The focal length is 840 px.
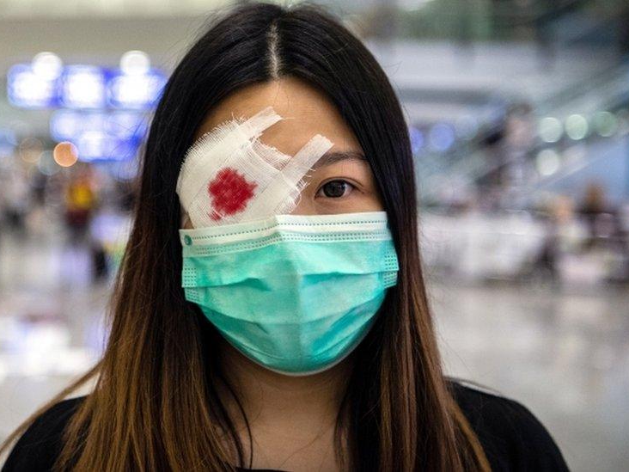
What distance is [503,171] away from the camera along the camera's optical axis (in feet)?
49.4

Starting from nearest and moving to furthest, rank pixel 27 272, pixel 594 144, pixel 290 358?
pixel 290 358
pixel 27 272
pixel 594 144

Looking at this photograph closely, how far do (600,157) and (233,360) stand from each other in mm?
15089

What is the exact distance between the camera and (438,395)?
1.36m

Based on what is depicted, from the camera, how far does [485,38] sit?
1667 cm

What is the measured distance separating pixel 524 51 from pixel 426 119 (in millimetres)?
6053

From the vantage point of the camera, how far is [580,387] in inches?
236

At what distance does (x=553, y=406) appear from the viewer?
5389mm

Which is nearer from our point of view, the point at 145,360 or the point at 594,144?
the point at 145,360

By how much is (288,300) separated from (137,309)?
258 mm

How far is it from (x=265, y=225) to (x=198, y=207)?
12cm

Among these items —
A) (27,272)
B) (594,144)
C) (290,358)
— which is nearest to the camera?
(290,358)

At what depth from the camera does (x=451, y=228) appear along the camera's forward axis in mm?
13435

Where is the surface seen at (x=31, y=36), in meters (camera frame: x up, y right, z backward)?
(3.30, -4.68, -13.72)

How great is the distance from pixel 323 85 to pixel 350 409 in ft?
1.78

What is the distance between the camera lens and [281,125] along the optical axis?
4.40ft

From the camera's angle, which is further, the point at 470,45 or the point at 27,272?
the point at 470,45

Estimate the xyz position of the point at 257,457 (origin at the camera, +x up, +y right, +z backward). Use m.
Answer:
(-0.36, -0.09, -1.37)

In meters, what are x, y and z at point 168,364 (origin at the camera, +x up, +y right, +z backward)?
(-0.21, -0.24, -1.36)

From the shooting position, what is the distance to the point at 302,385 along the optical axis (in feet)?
4.70

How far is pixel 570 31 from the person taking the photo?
1667 cm

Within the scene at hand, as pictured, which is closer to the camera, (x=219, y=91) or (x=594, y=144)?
(x=219, y=91)

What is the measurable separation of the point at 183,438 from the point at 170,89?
575 mm
